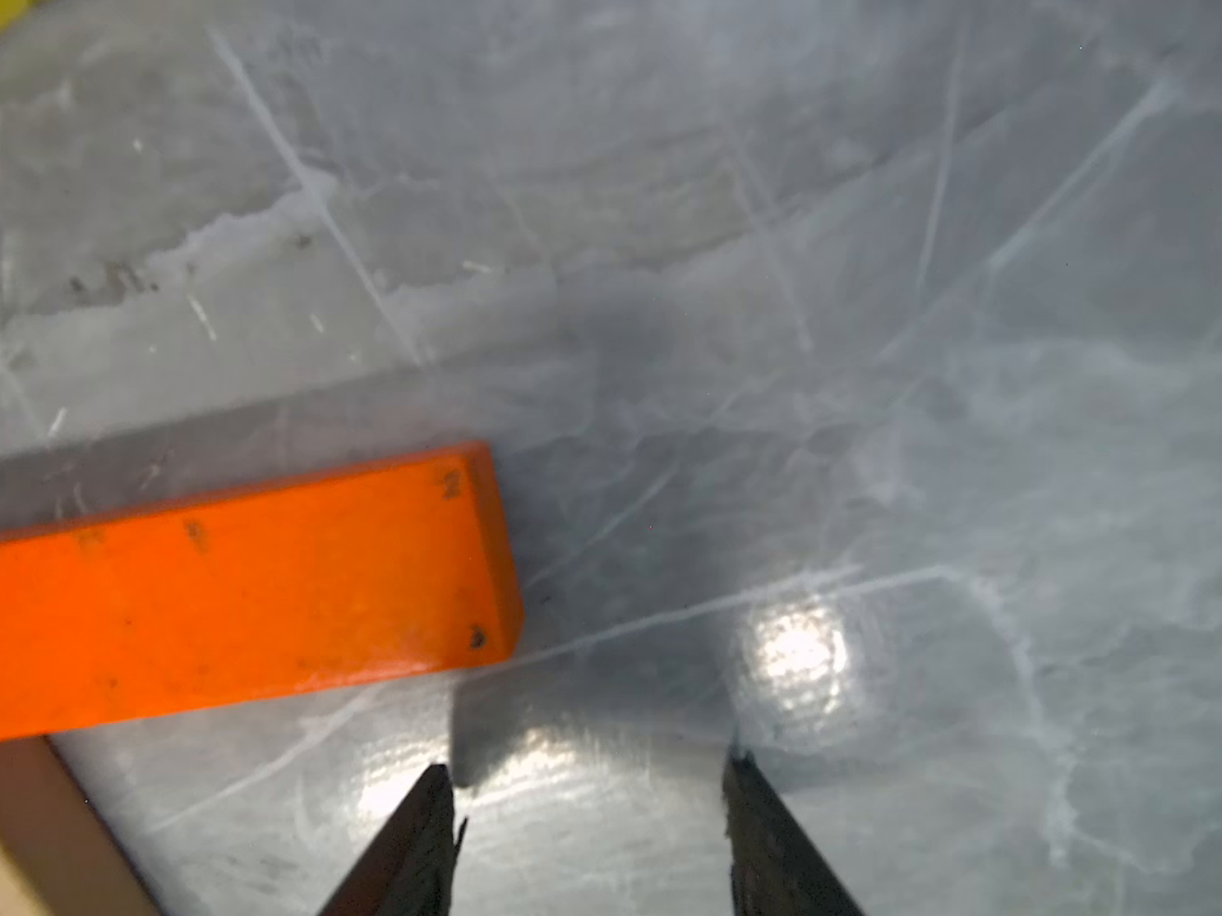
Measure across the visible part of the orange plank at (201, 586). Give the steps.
Real size ≈ 2.9 cm
Opposite edges: (184, 502), (225, 703)
Apparent size = sqrt((225 - 184)^2 + (703 - 502)^2) = 205 px
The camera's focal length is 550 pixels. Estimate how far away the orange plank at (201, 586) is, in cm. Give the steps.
Distance = focal length * real size / apparent size = 550 * 2.9 / 205 = 7.8 cm
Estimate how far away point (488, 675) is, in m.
0.10
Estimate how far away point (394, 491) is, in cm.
7.6
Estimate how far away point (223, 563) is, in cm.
8.0
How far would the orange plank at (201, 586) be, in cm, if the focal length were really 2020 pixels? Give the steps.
Distance = focal length * real size / apparent size = 2020 * 2.9 / 205 = 28.6 cm
